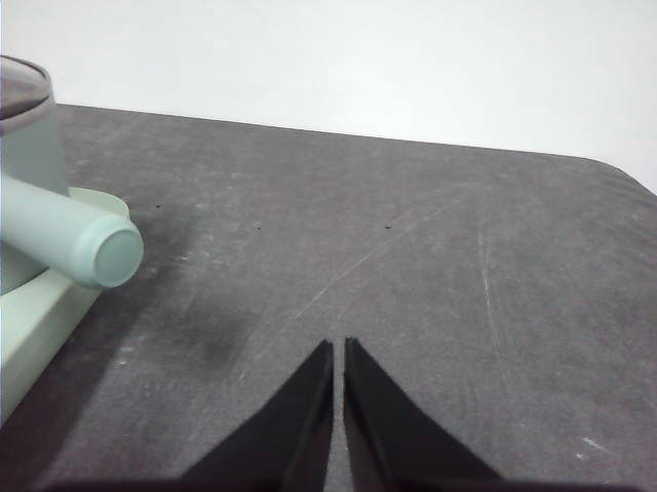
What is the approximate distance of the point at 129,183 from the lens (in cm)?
48.8

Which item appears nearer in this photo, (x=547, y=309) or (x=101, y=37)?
(x=547, y=309)

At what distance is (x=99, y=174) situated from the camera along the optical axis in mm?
497

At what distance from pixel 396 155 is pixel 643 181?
0.419m

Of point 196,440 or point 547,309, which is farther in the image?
point 547,309

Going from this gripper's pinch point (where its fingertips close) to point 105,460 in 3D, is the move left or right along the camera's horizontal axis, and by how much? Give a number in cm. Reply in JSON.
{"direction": "left", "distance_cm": 11.4}

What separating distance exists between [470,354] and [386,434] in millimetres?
261

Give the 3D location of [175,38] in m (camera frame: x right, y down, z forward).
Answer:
(-0.226, -0.289, 0.651)

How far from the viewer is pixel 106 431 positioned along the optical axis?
24.1cm

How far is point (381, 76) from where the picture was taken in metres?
0.675

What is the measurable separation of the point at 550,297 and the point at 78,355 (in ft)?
1.163

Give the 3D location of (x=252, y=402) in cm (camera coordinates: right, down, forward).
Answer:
(-4.9, 9.1, 26.7)

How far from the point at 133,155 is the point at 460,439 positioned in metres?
0.478

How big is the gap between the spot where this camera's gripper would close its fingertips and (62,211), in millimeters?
136

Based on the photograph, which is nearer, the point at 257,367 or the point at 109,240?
the point at 109,240

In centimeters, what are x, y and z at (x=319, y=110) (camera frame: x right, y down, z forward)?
(-2.6, -20.3, 70.1)

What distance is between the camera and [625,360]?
333 mm

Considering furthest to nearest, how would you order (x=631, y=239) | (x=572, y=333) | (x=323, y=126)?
(x=323, y=126) > (x=631, y=239) > (x=572, y=333)

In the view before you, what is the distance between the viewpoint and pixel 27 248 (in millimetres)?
191

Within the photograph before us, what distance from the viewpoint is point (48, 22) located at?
63.8cm

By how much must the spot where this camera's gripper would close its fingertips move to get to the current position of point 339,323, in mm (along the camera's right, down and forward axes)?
(1, 27, 210)

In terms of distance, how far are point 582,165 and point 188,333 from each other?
0.644m

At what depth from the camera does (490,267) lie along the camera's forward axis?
0.424 m

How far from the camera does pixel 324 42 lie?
0.653 meters

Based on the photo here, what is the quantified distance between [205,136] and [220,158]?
0.263 ft

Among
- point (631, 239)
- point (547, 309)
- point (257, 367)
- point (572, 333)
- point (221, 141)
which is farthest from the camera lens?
point (221, 141)

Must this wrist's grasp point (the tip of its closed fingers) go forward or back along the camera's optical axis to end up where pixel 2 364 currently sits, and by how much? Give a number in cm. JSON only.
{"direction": "forward", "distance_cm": 7.8}
